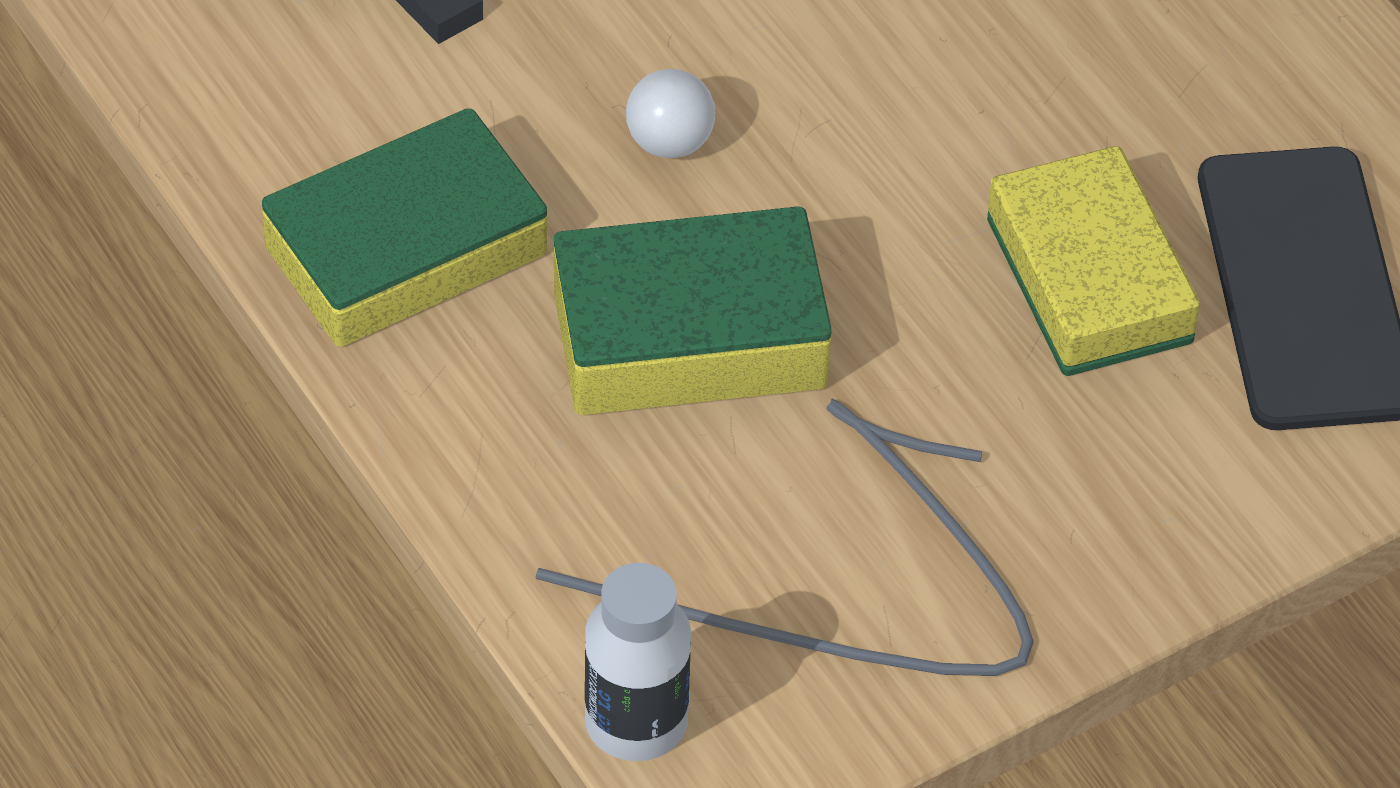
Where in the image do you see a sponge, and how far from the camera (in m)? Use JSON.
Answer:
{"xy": [404, 226], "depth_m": 2.237}

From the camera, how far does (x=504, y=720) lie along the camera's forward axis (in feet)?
10.161

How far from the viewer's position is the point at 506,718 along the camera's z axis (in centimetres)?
309.8

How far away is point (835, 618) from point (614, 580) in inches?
5.36

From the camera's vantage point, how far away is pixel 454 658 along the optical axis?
312.4 cm

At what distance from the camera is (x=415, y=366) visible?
2231 mm

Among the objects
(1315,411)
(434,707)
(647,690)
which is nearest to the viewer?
(647,690)

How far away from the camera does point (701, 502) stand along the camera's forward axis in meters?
2.190

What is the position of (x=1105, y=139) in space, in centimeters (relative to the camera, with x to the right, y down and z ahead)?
(18.3, -11.5, 231.9)

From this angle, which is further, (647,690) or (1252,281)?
(1252,281)

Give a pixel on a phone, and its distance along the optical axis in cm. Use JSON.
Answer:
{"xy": [1304, 286], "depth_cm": 225.9}

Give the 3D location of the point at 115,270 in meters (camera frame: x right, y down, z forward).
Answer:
(-0.375, -0.079, 3.302)

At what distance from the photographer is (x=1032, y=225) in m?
2.249

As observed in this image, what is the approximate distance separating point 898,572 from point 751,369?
0.367ft

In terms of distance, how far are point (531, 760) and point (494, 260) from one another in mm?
875

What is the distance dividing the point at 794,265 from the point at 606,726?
0.787 feet

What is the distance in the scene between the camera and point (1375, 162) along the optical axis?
7.592 ft

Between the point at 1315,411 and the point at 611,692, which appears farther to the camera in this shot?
the point at 1315,411

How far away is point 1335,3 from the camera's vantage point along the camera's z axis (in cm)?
237.2
